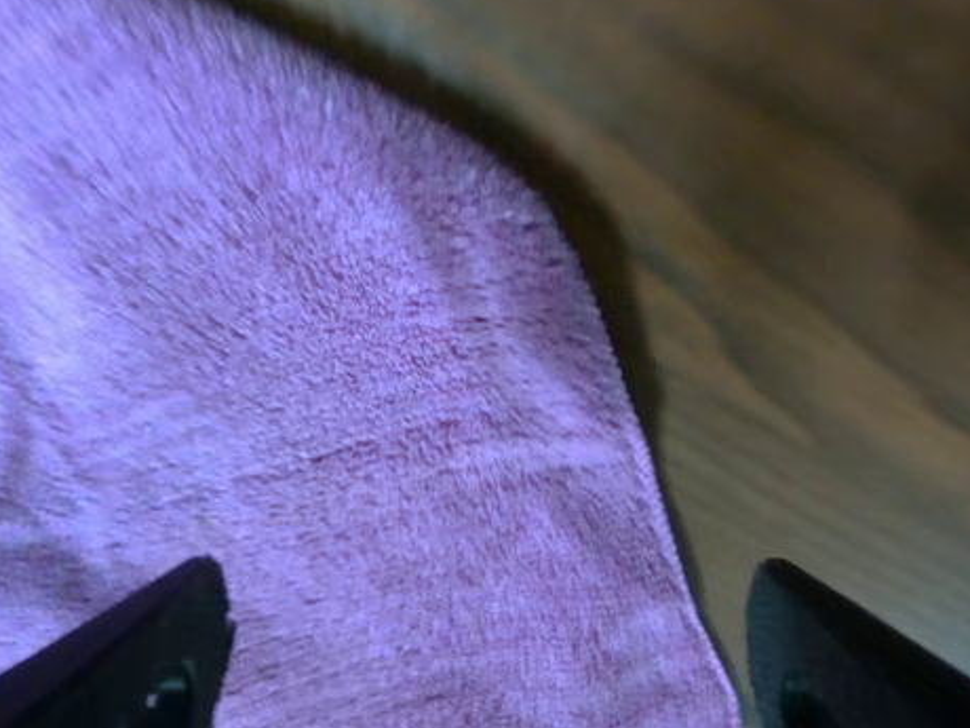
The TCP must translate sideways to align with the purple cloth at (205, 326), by 7 cm left.
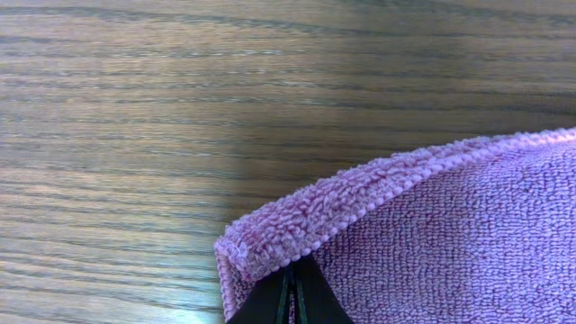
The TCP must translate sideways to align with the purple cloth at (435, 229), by 5 cm right.
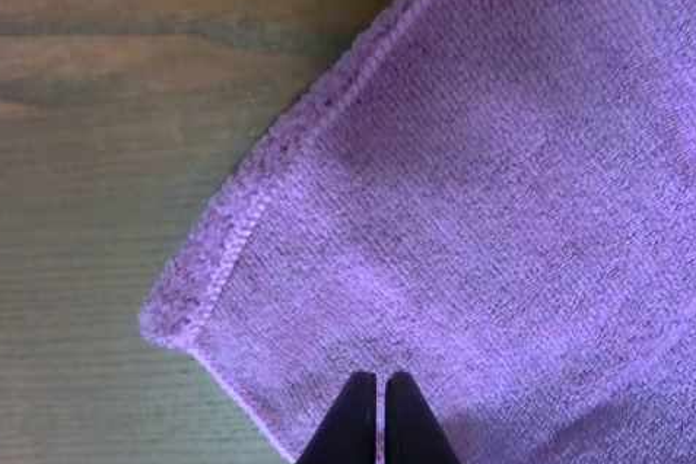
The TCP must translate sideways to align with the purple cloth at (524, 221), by 4 cm right.
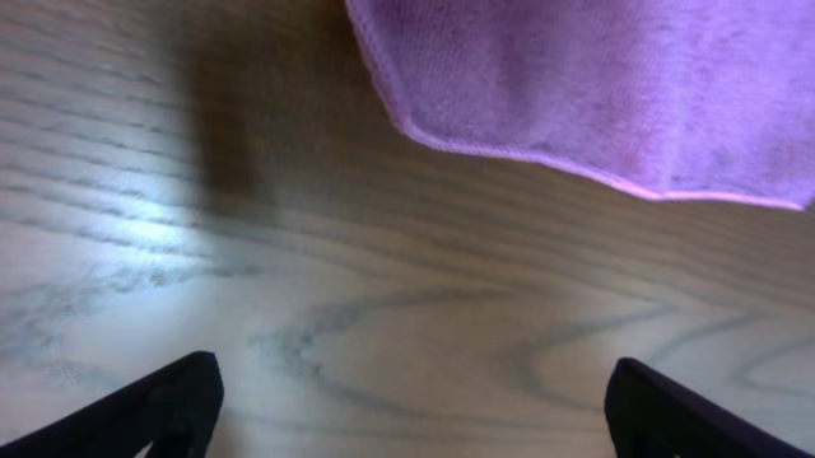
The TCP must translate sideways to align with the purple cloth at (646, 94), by 9 cm right.
